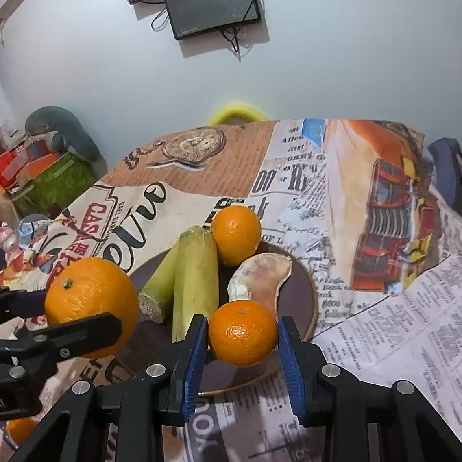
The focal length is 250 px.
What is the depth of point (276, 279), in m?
0.235
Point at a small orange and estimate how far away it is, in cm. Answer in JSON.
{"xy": [244, 333], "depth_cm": 10.4}
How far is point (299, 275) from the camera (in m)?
0.236
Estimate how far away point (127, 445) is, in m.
0.046
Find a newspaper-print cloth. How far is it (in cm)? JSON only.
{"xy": [413, 302], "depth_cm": 18.6}
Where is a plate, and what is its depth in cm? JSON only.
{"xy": [298, 298], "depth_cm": 21.5}
